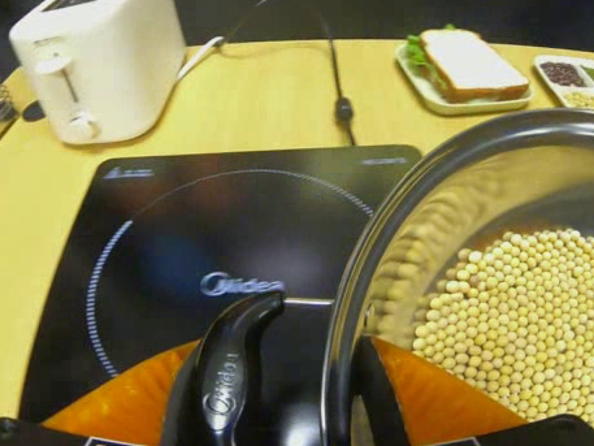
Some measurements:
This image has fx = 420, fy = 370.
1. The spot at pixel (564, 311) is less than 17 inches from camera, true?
Yes.
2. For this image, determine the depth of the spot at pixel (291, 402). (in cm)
19.3 centimetres.
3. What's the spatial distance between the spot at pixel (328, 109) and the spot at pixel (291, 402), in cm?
33.4 centimetres.
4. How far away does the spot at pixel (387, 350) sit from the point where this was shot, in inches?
5.3 inches.
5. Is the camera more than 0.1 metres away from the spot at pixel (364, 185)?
Yes.
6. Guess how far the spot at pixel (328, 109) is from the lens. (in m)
0.424 metres.
